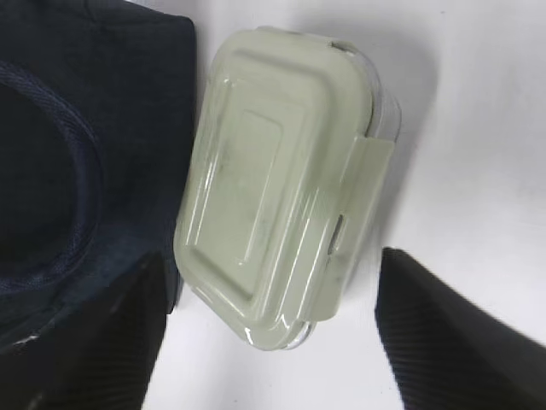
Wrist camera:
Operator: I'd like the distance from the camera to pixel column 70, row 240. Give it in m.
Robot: 0.205 m.
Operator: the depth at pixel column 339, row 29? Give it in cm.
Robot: 23.9 cm.
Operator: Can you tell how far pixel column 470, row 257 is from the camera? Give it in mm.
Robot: 189 mm.
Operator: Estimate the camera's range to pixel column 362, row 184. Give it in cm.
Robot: 18.0 cm.
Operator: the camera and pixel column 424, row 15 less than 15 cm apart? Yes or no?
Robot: No.
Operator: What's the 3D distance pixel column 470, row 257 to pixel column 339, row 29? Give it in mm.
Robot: 140 mm.
